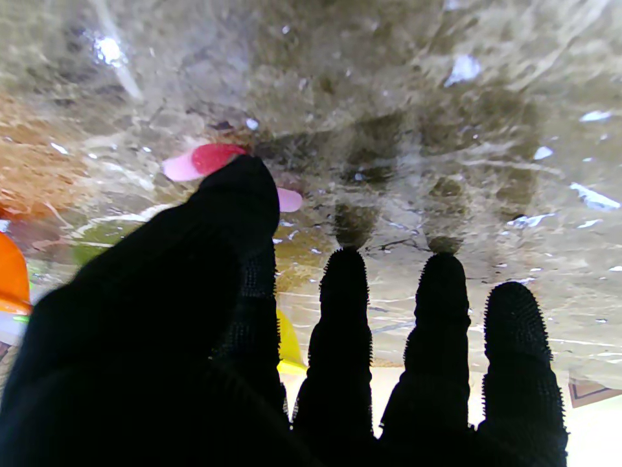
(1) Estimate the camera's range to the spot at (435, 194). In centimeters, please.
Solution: 11.2 centimeters
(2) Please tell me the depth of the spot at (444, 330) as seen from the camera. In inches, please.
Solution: 4.8 inches
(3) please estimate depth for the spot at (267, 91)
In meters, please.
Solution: 0.086 meters
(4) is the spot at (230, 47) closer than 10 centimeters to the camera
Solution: Yep
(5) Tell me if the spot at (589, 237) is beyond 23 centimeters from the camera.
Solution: Nope
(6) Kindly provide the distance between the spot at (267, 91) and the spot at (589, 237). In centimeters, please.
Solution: 11.5 centimeters
